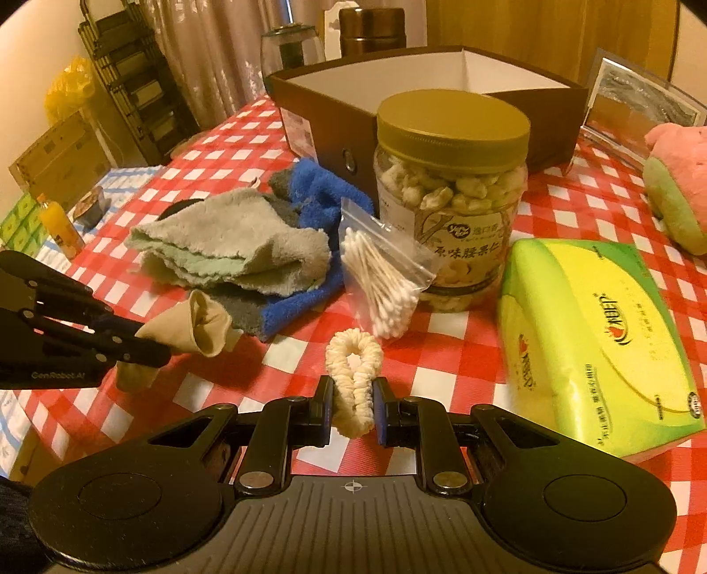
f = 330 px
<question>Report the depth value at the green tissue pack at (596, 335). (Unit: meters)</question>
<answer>0.121</answer>
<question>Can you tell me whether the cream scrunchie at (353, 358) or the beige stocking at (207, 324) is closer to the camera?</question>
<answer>cream scrunchie</answer>
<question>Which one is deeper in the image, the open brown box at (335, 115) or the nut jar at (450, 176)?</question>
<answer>open brown box</answer>
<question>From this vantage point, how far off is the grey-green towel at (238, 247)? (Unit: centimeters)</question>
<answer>26.4</answer>
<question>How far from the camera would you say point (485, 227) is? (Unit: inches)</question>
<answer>6.9</answer>
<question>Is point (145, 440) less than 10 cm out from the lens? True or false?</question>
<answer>True</answer>
